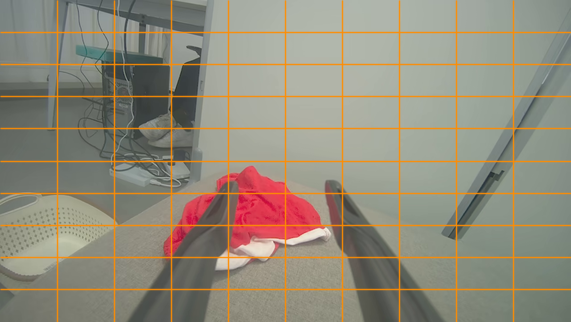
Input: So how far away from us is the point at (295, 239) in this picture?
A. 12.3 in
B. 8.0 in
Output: A
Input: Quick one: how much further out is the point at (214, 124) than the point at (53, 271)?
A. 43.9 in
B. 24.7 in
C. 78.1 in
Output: B
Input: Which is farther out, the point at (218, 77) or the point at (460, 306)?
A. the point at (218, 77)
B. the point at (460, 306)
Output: A
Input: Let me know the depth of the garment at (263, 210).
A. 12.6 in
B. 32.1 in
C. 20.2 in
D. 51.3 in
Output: A
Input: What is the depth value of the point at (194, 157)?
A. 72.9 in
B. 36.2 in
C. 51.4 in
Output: B
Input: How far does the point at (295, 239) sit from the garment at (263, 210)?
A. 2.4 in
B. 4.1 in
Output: A
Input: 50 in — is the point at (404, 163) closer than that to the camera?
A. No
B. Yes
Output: B
